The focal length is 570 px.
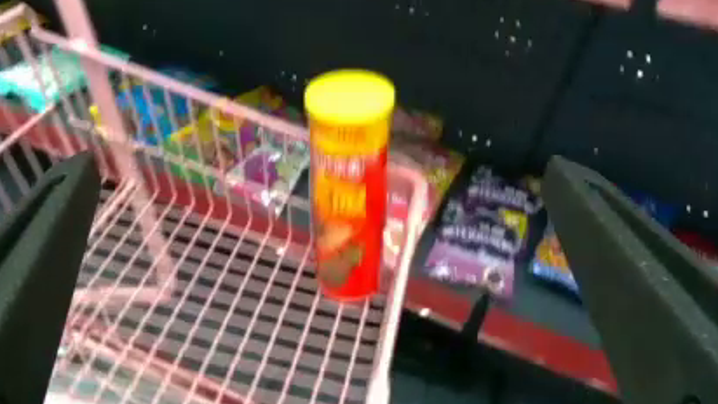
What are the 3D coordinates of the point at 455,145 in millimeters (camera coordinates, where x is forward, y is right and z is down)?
(934, 152, -91)

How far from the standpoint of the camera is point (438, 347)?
109.4 centimetres

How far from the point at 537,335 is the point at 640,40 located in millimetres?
396

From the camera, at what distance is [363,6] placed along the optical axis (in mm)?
839

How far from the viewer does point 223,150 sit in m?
0.815

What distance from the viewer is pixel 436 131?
3.032ft

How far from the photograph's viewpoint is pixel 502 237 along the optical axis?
0.777 meters

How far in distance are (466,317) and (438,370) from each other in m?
0.387

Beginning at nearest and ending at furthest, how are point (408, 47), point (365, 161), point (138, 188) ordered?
point (365, 161)
point (138, 188)
point (408, 47)

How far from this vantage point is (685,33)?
74.3 cm

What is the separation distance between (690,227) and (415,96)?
0.447 metres

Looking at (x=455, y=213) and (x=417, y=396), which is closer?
(x=455, y=213)

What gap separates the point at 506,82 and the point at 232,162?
41.2cm

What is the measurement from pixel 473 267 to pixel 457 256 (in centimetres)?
2.3

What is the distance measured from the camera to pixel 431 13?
81.8 centimetres

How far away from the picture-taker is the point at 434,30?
831 mm

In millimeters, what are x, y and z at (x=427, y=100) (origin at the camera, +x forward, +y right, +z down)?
(902, 105, -159)

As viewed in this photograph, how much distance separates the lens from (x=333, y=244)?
1.641ft

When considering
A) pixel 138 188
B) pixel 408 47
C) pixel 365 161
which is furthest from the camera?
pixel 408 47

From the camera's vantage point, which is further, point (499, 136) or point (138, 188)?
point (499, 136)

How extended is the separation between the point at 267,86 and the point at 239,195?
0.977 ft

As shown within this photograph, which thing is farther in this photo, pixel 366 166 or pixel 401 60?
pixel 401 60

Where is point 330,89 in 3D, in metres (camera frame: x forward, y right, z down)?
(0.442, -0.023, -0.088)
